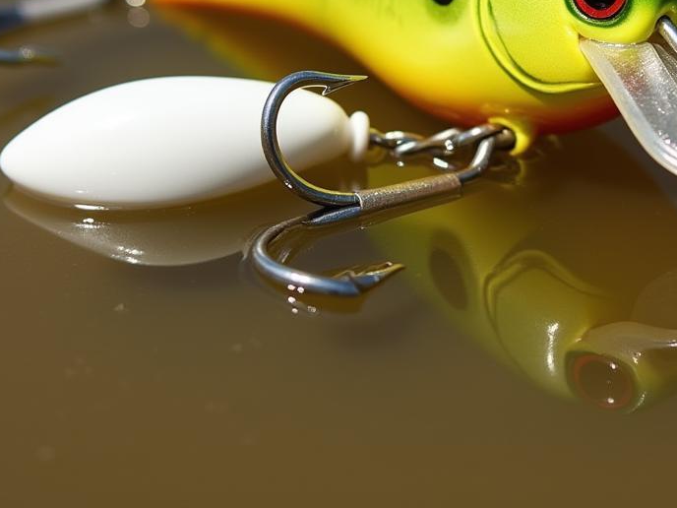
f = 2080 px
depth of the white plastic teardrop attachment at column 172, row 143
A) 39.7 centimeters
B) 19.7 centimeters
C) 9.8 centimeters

B

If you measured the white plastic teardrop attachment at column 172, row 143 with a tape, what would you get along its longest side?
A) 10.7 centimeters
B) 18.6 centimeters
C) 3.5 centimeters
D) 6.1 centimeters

C

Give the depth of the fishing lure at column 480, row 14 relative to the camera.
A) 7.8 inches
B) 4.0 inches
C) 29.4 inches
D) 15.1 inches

A

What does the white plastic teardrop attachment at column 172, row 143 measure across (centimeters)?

1.2 centimeters

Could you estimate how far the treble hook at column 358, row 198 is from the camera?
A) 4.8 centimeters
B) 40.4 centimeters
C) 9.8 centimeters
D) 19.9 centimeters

D

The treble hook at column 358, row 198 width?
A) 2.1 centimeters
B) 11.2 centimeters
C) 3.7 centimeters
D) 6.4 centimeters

A

